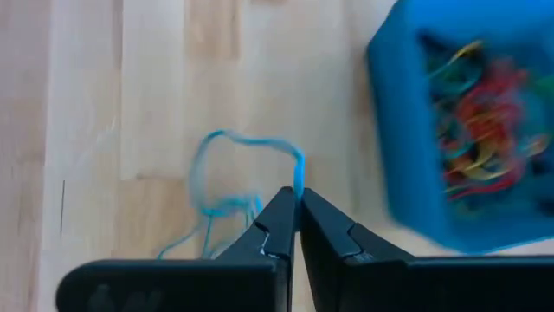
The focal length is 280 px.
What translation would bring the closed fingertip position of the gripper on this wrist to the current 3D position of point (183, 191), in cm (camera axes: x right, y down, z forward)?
(-7.5, 0.7, 9.0)

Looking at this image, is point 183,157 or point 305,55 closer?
point 183,157

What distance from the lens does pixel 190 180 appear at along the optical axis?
201mm

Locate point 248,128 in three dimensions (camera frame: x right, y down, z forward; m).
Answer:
(-0.021, -0.020, 0.215)

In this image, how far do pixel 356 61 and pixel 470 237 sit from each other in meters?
0.164

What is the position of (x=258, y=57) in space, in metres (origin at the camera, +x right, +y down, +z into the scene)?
(-0.013, -0.078, 0.224)

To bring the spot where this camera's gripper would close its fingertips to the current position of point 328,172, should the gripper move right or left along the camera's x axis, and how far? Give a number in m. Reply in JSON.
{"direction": "right", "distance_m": 0.032}

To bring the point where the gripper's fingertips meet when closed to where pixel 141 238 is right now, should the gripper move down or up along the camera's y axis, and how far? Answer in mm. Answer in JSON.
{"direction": "down", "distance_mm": 38}

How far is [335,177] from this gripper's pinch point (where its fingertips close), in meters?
0.123

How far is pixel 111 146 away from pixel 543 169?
1.265 feet

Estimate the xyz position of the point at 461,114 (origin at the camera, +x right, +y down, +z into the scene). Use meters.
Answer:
(0.150, -0.032, 0.223)

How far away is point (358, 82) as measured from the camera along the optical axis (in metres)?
0.242

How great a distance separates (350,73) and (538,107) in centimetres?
20.9

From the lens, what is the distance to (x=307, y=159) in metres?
0.223

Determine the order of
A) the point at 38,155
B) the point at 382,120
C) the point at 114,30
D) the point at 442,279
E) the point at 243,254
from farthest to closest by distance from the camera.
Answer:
the point at 382,120
the point at 114,30
the point at 38,155
the point at 243,254
the point at 442,279

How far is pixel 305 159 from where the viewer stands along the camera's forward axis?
223 millimetres

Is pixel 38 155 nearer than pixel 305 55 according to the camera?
Yes

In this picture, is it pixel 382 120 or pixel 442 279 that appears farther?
pixel 382 120

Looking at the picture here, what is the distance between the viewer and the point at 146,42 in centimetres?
20.6

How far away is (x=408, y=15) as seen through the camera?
19.1 centimetres

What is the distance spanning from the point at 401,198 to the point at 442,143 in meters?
0.055

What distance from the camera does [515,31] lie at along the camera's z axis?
0.906 feet

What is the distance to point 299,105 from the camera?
0.227 metres

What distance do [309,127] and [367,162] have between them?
0.188 ft

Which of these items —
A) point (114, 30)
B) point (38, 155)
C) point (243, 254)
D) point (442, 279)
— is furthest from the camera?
point (114, 30)

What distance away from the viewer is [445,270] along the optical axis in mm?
34

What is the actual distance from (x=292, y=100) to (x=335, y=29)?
0.078 meters
